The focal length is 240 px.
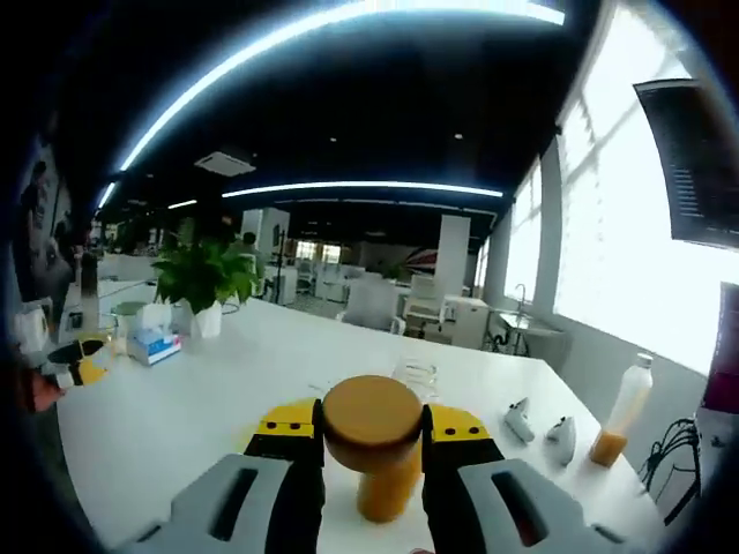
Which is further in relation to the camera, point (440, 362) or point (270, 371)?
point (440, 362)

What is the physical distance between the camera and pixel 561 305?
1487mm

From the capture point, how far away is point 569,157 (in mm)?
1384

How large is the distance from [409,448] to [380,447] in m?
0.01

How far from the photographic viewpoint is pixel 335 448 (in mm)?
84

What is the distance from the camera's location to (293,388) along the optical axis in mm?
487

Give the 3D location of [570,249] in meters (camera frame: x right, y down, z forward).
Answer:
(1.444, -0.266, 1.436)

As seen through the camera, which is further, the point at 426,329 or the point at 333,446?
the point at 426,329

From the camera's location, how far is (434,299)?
290.9cm

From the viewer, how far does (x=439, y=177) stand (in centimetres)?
367.4

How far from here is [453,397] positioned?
1.789ft

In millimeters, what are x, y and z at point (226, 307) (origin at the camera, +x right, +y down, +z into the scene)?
(-754, 112, 1031)

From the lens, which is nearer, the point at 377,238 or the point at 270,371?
the point at 270,371

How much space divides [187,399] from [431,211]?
17.699 feet

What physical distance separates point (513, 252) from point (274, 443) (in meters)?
4.15

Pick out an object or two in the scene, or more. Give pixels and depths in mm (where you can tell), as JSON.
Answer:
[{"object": "white table", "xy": [208, 404], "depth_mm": 333}, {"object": "round brown cap", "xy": [373, 421], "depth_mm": 86}, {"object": "clear Petri dish", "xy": [417, 373]}]

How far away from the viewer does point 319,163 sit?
12.040 feet

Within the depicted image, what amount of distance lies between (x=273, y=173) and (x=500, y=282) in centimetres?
475.9
